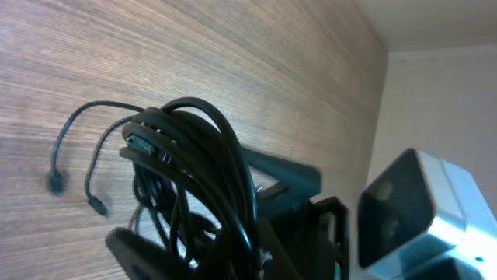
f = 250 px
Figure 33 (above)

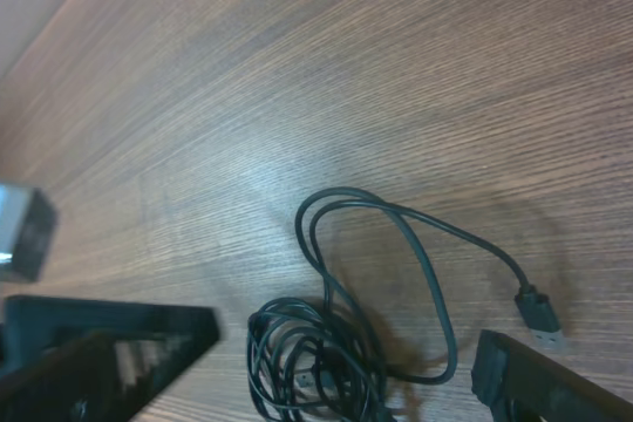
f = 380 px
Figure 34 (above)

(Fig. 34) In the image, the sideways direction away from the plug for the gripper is left.
